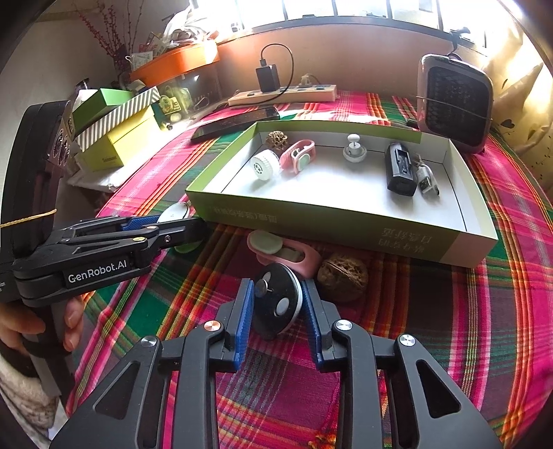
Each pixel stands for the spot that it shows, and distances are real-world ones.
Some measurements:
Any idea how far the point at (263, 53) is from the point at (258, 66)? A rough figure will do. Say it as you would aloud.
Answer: Two inches.
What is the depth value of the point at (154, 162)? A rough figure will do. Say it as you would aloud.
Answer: Thirteen inches.
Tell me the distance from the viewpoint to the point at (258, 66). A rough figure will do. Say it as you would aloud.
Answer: Nineteen inches.
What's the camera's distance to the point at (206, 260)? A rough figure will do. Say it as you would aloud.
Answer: Six inches.
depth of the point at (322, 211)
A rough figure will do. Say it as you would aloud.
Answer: Five inches.
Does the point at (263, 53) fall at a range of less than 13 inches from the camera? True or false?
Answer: False.
